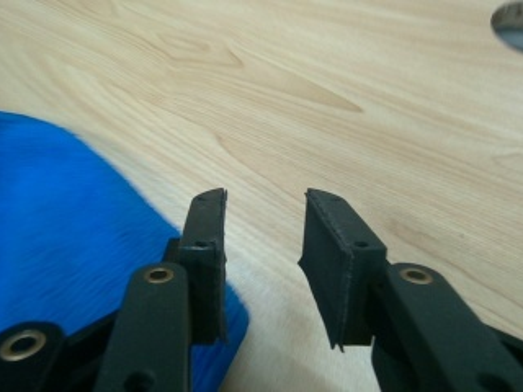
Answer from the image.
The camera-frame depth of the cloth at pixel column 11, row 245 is 0.150 m.
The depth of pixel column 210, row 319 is 0.075 m.
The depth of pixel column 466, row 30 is 0.214 m.
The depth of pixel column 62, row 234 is 0.152 m.
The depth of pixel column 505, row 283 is 0.146 m.
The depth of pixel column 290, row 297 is 0.144 m.
